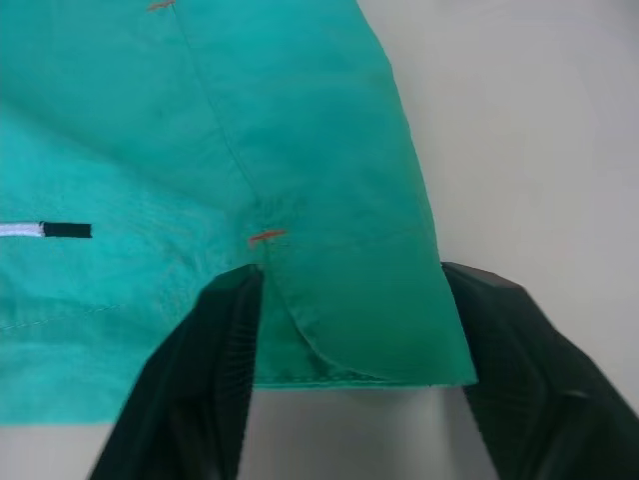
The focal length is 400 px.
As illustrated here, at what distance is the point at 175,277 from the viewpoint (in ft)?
0.366

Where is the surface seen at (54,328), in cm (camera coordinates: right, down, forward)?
(-8.1, 2.6, 11.8)

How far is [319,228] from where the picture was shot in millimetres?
105

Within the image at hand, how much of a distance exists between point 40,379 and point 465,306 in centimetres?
12.0

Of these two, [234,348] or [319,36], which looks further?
[319,36]

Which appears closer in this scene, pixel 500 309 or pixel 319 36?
pixel 500 309

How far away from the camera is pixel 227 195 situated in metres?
0.115

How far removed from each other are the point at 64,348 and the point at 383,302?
0.314 feet

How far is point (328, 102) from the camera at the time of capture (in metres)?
0.115

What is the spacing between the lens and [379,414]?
0.089 meters

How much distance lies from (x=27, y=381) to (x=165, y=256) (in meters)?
0.055

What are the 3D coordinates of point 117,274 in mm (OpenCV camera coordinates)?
(-61, 10, 118)

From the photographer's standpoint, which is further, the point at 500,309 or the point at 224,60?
the point at 224,60

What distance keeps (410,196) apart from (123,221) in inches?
3.35

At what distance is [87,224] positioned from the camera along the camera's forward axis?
0.402 ft

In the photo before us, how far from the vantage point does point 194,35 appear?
0.143m

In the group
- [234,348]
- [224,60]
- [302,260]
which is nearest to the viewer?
[234,348]

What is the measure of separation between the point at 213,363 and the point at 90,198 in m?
0.088

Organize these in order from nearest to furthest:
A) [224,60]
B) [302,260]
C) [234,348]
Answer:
[234,348] → [302,260] → [224,60]

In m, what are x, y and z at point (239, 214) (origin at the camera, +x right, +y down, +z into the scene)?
(-0.023, -0.008, 0.112)

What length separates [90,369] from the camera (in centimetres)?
11.2

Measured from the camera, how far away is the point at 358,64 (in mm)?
119

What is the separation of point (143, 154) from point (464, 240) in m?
0.101
